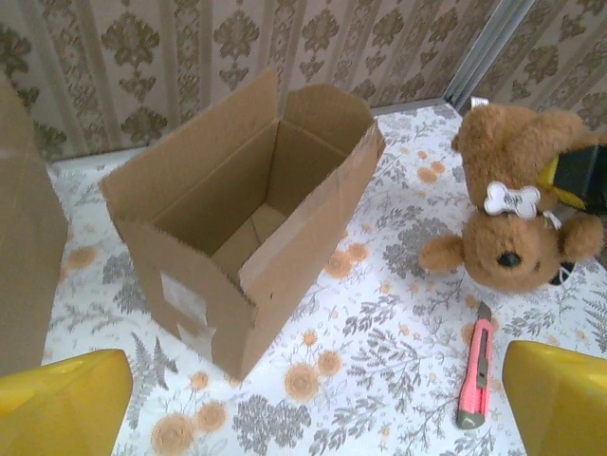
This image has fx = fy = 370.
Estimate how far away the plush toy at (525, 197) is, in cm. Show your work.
Real span ~ 20.6 cm
Edges: (499, 291), (549, 111)
Span in pixels = sqrt((549 - 499)**2 + (291 - 111)**2) = 187 px
Depth = focal length * real span / span in pixels = 370 * 20.6 / 187 = 40.8 cm
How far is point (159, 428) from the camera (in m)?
0.38
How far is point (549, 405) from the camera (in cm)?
7.7
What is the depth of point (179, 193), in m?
0.34
